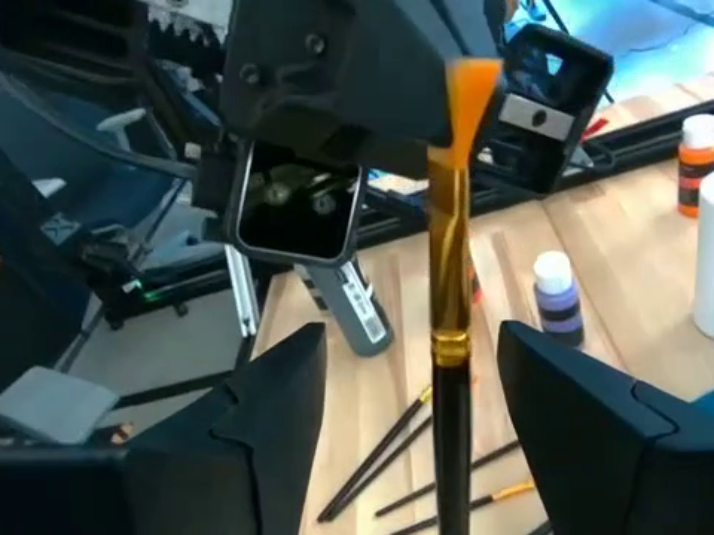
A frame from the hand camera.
What's the camera's distance to the spot at pixel x=463, y=55? Measure in centimetres. Leave out the unit. 8.9
what is the distance from camera to the spot at pixel x=26, y=348 minus the distance to the spot at pixel x=375, y=201
Measure in centimetres. Leave out the unit. 158.5
In the actual world, the spot at pixel x=463, y=55 is how far from the spot at pixel x=454, y=211? Measure in centimetres. Leave out the unit. 3.0
What depth would a depth sensor at the camera report for the spot at pixel x=351, y=213? Measure in centimetres. Leave out the unit. 19.1
What's the z-distance of the spot at pixel x=668, y=323 from the camera? Measure in centimetres. Leave out the unit. 40.0
what is distance between the spot at pixel x=668, y=323 and the spot at pixel x=397, y=73
Measure in centimetres. Leave out the unit. 41.3
How far from the spot at pixel x=351, y=213 is the spot at pixel x=375, y=201? Measure in centimetres. Leave out the unit. 42.6
The spot at pixel x=454, y=211: less than 18 centimetres from camera? (yes/no) yes
